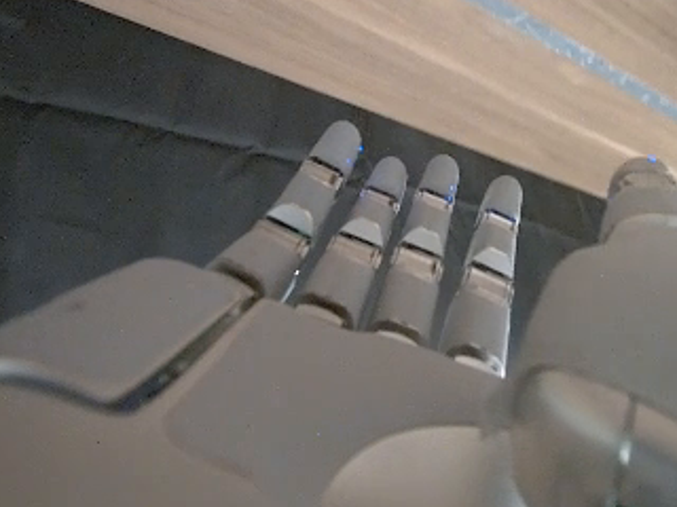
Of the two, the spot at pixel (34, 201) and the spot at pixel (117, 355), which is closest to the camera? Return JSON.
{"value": "spot at pixel (117, 355)"}
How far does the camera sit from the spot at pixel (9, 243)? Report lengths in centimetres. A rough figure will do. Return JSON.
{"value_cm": 45}
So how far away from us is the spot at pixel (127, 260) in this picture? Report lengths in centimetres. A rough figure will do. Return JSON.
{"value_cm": 48}
